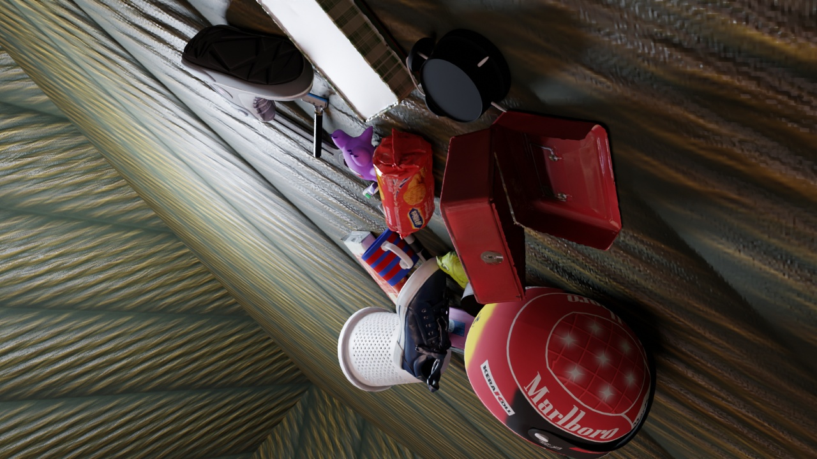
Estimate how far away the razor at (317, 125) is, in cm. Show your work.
Edge pixels: (307, 93), (320, 157)
Actual size across the line of sight ≈ 10.1 cm
Size in the image = √((320 − 307)² + (157 − 93)²) = 65 px
Focal length ≈ 590 px
Distance = focal length × actual size / size in the image = 590 × 10.1 / 65 = 91.7 cm
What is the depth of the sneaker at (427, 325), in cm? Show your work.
Edge pixels: (428, 260), (434, 391)
Actual size across the line of sight ≈ 23.5 cm
Size in the image = √((434 − 428)² + (391 − 260)²) = 131 px
Distance = focal length × actual size / size in the image = 590 × 23.5 / 131 = 105.8 cm
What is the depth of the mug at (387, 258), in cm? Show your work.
Edge pixels: (370, 245), (406, 278)
Actual size across the line of sight ≈ 8.7 cm
Size in the image = √((406 − 370)² + (278 − 245)²) = 49 px
Distance = focal length × actual size / size in the image = 590 × 8.7 / 49 = 104.8 cm
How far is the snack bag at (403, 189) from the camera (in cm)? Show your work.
Edge pixels: (396, 130), (403, 237)
Actual size across the line of sight ≈ 14.9 cm
Size in the image = √((403 − 396)² + (237 − 130)²) = 107 px
Distance = focal length × actual size / size in the image = 590 × 14.9 / 107 = 82.2 cm
